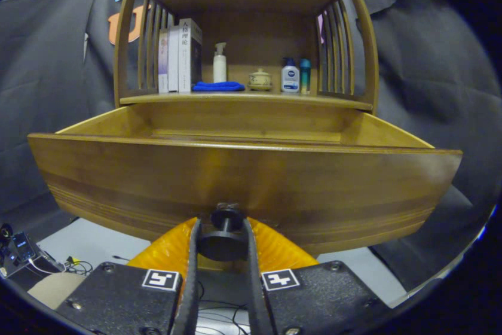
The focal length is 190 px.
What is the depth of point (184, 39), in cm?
47.9
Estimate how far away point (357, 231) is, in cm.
14.0
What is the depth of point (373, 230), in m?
0.137
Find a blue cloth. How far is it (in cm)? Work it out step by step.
Position in the image: (221, 85)
Endpoints: (193, 86), (244, 86)
Size in the image = 244 − 193 = 51 px
Real size ≈ 15.1 cm
Depth = focal length × real size ÷ size in the image = 190 × 15.1 ÷ 51 = 56.3 cm
